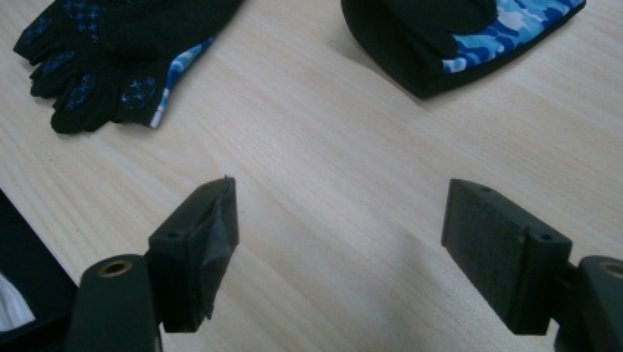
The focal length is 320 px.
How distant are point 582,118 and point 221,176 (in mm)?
164

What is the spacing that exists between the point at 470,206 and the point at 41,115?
0.191 metres

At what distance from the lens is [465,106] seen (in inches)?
5.85

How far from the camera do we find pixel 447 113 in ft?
0.483

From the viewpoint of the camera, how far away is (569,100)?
14.8 centimetres

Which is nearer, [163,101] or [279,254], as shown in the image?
[279,254]

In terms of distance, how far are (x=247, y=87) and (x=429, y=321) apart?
5.06 inches

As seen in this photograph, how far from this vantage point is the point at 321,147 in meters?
0.142

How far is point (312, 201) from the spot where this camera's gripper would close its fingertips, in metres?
0.021

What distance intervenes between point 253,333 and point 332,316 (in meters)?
0.029

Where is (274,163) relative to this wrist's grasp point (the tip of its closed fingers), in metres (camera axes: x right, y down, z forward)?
(-0.025, -0.012, 0.027)

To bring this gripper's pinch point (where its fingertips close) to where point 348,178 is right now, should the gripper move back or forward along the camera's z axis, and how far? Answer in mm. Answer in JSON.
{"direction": "forward", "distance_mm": 23}

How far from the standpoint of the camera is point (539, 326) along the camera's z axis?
0.067m

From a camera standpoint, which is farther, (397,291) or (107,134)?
(107,134)

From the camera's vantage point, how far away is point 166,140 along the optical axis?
14.7 centimetres

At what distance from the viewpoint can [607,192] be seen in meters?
0.129

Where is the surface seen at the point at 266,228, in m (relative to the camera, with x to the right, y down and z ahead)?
(-0.018, 0.021, 0.128)

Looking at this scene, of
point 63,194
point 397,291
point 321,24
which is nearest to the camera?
point 397,291

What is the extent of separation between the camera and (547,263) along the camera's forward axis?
6.3 cm

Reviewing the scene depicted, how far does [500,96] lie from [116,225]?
180 mm

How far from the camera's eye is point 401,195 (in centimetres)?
13.1

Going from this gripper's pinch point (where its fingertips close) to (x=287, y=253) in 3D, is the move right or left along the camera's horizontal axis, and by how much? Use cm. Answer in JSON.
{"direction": "left", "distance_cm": 1.8}

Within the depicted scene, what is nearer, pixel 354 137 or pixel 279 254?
pixel 279 254

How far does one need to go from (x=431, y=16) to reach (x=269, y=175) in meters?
0.108

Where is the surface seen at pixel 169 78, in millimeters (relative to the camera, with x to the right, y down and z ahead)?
(-66, -46, 150)

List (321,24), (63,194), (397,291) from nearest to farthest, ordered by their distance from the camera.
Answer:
(397,291), (63,194), (321,24)

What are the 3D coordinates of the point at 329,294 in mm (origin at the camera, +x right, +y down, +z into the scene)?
(7, 43, 117)
